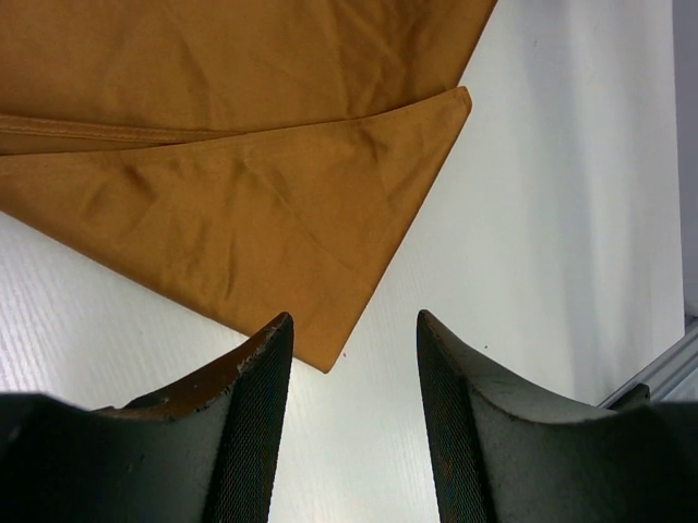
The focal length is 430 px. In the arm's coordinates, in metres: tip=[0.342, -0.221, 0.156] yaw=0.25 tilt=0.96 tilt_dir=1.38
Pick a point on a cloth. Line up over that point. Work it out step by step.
Cloth: at (241, 155)
Spot straight below the gripper: (235, 284)
Error right in the image ~ 0.004 m
Error up in the image ~ 0.081 m
Image right, in the arm's axes = (cos(yaw), sin(yaw)) = (cos(0.25), sin(0.25)) = (0.969, 0.247)
Image up, in the arm's axes = (-sin(yaw), cos(yaw)) = (-0.247, 0.969)
Move = error right * image right + error up * image up = 0.004 * (0.969, 0.247) + 0.081 * (-0.247, 0.969) = (-0.016, 0.079) m
Goal = tip + move = (0.342, -0.221) + (-0.016, 0.079) = (0.326, -0.142) m
Length of the move = sqrt((-0.016)**2 + 0.079**2) = 0.081 m
Lined up before the move (within 0.02 m)? 0.081 >= 0.02, so no
